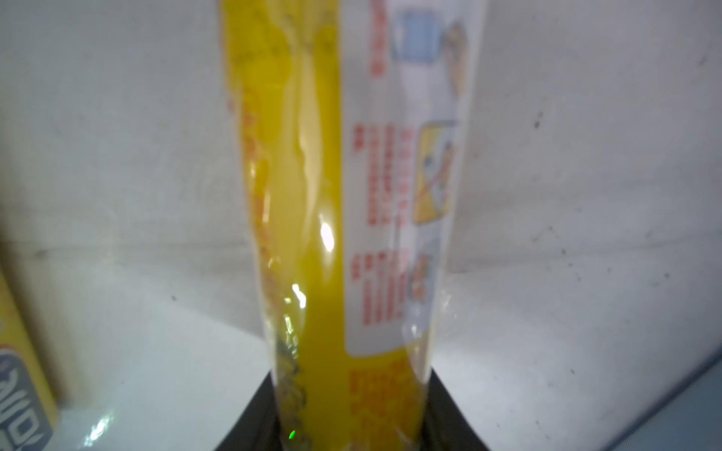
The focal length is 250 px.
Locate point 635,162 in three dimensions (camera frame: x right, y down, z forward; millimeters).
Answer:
(77, -15, 69)

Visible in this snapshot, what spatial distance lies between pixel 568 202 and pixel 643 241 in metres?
0.03

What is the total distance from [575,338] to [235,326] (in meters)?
0.13

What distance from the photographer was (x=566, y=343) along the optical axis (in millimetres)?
96

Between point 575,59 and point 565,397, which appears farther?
point 565,397

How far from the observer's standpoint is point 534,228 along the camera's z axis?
0.08 m

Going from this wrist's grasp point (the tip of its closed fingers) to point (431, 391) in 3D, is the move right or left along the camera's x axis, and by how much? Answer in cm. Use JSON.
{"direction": "right", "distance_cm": 2.1}

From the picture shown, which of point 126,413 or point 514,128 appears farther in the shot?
point 126,413

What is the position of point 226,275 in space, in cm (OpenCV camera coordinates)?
(-4.5, 1.7, 8.8)

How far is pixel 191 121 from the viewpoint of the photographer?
69 mm

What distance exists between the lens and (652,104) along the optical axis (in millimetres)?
64

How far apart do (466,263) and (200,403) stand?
0.423 feet

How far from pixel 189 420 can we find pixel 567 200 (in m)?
0.18

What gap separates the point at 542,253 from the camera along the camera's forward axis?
0.08 metres

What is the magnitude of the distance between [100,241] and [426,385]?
11.1 cm

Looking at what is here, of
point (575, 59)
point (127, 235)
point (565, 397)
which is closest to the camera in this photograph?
point (575, 59)

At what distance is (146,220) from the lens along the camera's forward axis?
8.0 cm

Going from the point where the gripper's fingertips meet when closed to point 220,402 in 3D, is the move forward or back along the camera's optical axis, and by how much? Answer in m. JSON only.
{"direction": "forward", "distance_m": 0.019}

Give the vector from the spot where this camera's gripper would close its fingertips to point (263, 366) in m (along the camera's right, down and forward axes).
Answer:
(-0.039, 0.006, 0.010)

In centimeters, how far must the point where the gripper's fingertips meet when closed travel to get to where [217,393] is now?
6.7

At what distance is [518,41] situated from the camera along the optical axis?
0.197 feet

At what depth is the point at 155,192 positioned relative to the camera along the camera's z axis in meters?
0.08

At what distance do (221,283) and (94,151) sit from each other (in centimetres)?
5.1

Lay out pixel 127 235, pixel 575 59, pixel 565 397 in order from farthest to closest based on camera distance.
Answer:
pixel 565 397
pixel 127 235
pixel 575 59

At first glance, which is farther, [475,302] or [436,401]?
[475,302]

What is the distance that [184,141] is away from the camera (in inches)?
2.78

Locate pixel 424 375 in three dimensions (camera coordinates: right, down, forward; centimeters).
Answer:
(2.1, 4.4, 7.7)
